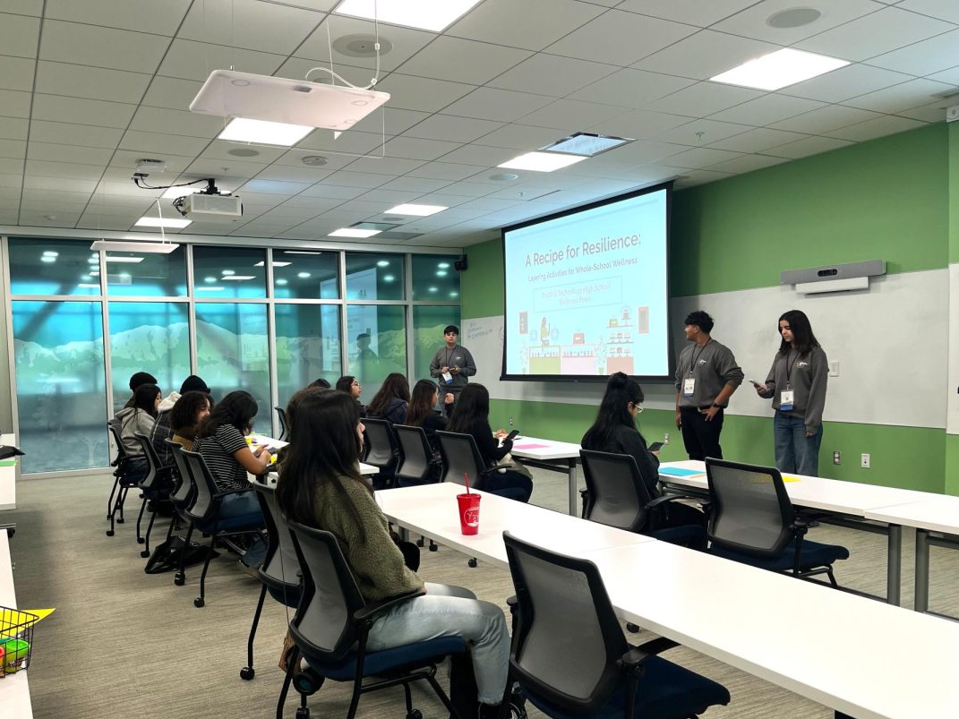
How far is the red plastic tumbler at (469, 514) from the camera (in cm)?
279.1
